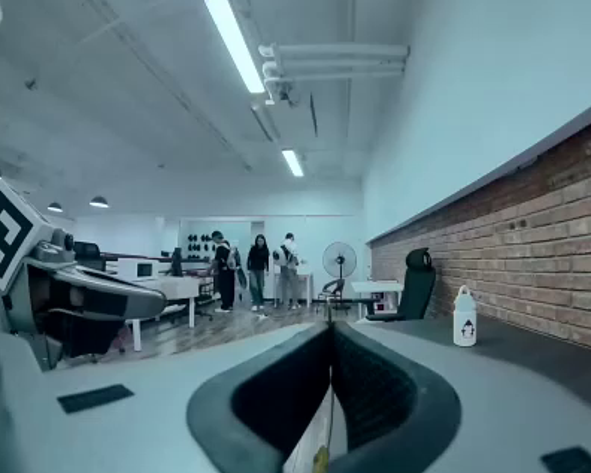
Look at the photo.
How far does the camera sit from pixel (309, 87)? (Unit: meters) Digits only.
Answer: 2.46
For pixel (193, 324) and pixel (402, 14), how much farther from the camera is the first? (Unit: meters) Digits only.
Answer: 2.37
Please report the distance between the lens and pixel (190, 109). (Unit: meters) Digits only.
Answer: 3.15
